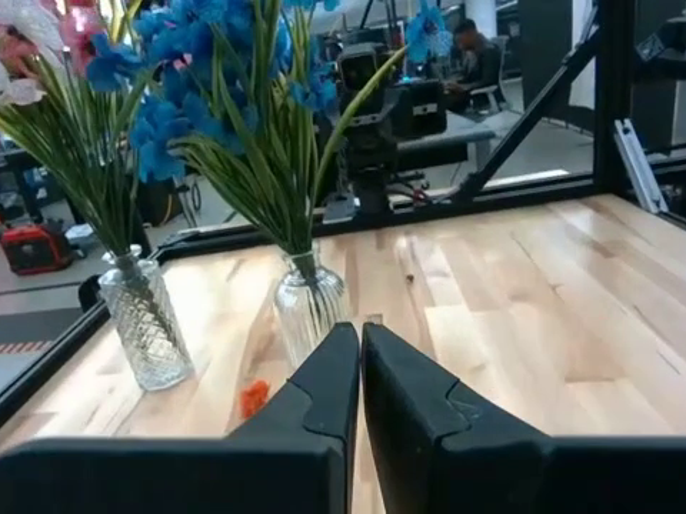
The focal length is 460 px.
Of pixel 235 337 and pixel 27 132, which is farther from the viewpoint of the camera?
pixel 235 337

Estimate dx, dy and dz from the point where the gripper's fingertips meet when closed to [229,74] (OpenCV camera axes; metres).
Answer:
(-0.069, -0.123, 0.149)

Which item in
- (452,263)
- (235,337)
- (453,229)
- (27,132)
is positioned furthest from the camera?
(453,229)

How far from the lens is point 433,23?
10.77 inches

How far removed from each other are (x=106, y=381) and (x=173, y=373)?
8.2cm

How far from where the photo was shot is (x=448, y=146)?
1.04m

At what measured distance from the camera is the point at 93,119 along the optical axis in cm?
33.6

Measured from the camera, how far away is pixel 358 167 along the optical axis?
2.384 ft

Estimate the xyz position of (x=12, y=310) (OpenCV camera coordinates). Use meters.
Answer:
(-2.277, 0.368, 3.025)

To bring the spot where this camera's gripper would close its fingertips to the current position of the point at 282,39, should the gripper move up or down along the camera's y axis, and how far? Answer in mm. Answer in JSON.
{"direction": "up", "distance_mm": 146}

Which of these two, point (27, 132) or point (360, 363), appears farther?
point (27, 132)

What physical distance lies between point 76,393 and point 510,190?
66.4 centimetres

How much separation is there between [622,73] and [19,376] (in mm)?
834

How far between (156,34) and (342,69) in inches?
13.15

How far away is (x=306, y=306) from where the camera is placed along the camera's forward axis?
0.34 m

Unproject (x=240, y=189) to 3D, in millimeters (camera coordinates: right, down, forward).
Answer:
(-68, -45, 304)

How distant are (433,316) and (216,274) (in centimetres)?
34.7

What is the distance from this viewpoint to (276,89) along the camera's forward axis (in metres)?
0.28

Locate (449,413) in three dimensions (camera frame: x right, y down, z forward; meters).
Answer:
(0.015, 0.022, 0.065)

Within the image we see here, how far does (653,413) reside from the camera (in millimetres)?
314

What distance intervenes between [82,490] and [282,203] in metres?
0.28

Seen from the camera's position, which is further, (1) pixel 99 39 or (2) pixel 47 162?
(2) pixel 47 162

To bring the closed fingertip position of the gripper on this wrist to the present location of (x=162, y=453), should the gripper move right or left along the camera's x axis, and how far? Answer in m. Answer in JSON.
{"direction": "left", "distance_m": 0.017}

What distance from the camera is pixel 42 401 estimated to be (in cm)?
43.5

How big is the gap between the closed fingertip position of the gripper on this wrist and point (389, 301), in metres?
0.41

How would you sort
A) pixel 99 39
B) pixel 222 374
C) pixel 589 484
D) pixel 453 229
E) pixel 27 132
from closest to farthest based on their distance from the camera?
pixel 589 484, pixel 99 39, pixel 27 132, pixel 222 374, pixel 453 229

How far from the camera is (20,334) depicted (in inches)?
105.08
